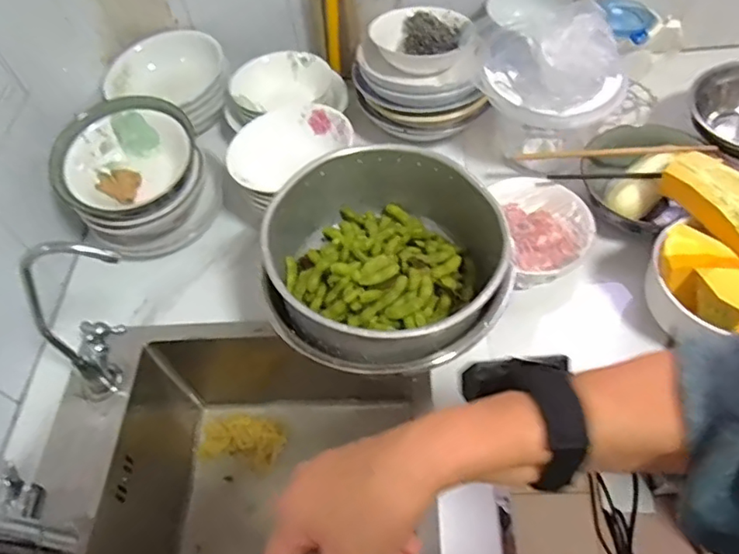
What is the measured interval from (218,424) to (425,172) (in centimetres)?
44.3

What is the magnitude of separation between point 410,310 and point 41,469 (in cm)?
38.8

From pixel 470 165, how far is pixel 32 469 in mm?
607

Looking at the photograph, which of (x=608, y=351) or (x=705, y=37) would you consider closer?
(x=608, y=351)

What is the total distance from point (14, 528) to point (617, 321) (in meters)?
0.562

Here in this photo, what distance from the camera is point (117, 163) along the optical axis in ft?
2.210

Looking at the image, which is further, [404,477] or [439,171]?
[439,171]

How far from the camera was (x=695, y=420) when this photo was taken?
0.915 ft

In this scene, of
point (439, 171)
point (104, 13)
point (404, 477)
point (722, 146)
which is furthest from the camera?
point (104, 13)

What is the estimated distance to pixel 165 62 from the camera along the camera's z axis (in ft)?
2.710

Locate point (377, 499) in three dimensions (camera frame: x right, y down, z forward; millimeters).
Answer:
(4, 112, 294)

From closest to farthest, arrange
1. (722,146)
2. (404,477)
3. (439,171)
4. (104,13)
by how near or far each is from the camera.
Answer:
(404,477) < (439,171) < (722,146) < (104,13)

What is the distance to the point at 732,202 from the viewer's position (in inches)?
21.90

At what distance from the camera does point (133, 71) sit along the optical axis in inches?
32.54

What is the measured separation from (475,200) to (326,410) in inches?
14.45

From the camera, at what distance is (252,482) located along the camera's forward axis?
751mm

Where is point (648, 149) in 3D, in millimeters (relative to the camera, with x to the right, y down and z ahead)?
(337, -154, 674)

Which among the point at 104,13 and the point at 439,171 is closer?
the point at 439,171

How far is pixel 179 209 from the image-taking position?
2.247ft

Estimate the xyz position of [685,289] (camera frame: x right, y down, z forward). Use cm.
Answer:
(31.7, 1.3, 56.6)

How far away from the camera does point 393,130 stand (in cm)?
76.9

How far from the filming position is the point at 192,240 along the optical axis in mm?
720

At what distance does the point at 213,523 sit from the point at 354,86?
1.950 feet
